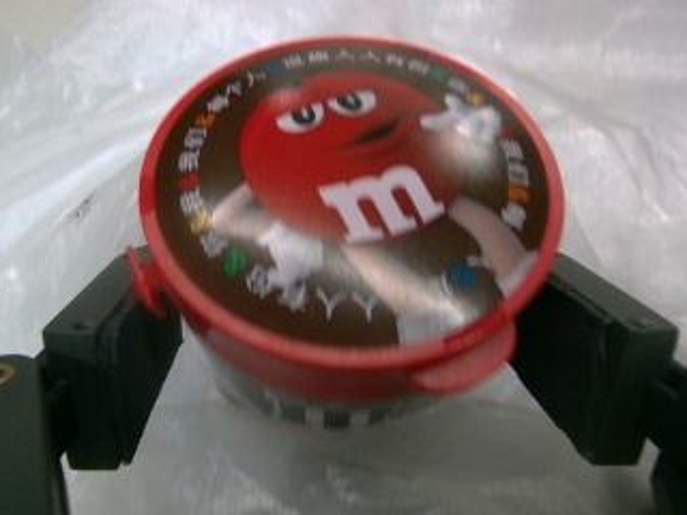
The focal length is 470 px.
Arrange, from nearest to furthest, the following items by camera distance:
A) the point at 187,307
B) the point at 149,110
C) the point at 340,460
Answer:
the point at 187,307 < the point at 340,460 < the point at 149,110

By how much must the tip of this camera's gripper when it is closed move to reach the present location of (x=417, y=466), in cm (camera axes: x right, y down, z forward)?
(1.7, 4.4, 0.2)

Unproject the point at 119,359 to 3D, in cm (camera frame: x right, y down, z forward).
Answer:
(-3.3, 1.5, 6.7)

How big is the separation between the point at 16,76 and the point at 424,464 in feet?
0.708

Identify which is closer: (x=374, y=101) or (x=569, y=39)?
(x=374, y=101)

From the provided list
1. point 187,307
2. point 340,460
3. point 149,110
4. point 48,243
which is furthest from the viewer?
point 149,110

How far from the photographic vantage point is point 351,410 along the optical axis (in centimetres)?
6.2

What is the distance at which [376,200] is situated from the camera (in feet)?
0.183

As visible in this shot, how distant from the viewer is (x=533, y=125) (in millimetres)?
70

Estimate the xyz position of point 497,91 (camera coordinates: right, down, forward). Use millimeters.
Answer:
(23, -25, 72)

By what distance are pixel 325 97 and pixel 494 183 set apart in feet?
0.098

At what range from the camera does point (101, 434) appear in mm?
65

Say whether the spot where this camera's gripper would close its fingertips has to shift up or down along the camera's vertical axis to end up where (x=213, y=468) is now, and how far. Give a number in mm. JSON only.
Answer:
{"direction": "down", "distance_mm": 46}

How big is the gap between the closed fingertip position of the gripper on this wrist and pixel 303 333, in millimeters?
64

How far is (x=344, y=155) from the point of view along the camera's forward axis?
5.9 centimetres

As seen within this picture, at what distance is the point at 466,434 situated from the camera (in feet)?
0.390

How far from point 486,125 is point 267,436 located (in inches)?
3.49

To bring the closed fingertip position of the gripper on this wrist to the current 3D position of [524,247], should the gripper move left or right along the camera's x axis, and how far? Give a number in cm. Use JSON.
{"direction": "right", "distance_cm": 2.2}

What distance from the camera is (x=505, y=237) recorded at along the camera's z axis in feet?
0.210

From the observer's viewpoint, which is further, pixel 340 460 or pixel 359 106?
pixel 340 460

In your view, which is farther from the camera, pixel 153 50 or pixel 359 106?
pixel 153 50

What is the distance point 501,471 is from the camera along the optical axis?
0.115 metres

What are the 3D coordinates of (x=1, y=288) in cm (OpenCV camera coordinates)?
(-10.7, 1.0, 13.8)

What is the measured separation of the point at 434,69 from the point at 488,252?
31 mm

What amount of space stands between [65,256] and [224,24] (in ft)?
0.431

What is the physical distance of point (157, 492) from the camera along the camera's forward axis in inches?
4.33

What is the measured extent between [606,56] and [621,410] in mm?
185
